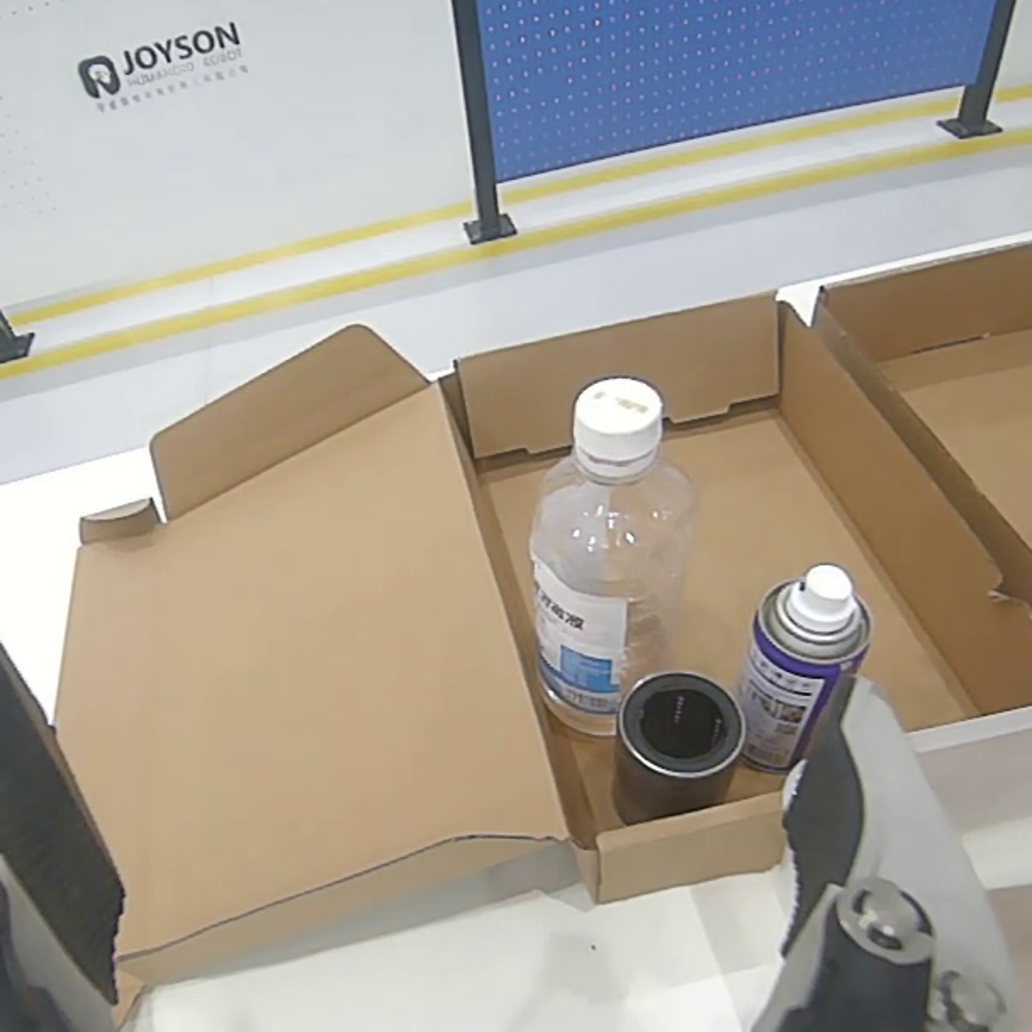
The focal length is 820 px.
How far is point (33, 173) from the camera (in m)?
2.09
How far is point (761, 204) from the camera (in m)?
2.17
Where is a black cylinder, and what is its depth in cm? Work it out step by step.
Location: (678, 740)
Endpoints: (674, 815), (683, 673)
Size in pixels = sqrt((683 - 674)^2 + (815 - 673)^2) = 142 px
Physical size: about 5.9 cm
Distance from the camera = focal length * physical size / size in pixels = 820 * 5.9 / 142 = 34.1 cm
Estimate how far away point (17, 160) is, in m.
2.06
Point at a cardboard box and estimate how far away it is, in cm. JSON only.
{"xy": [693, 849], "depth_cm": 32.7}
